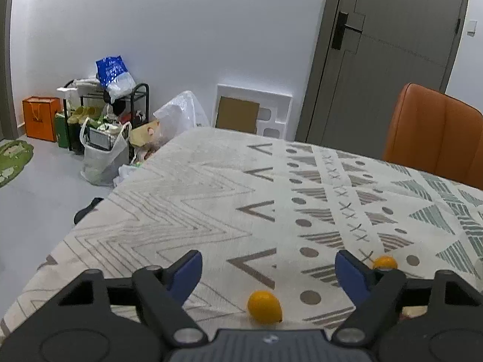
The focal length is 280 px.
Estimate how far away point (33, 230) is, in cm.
102.4
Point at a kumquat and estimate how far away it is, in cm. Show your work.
Pixel: (264, 307)
Edges: (246, 307), (282, 307)
Size in pixels = 282 - 246 = 36 px
True size ≈ 2.6 cm
Depth = focal length * true size / size in pixels = 280 * 2.6 / 36 = 20.2 cm
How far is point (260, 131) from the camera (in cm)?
168.7
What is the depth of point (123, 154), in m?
1.48
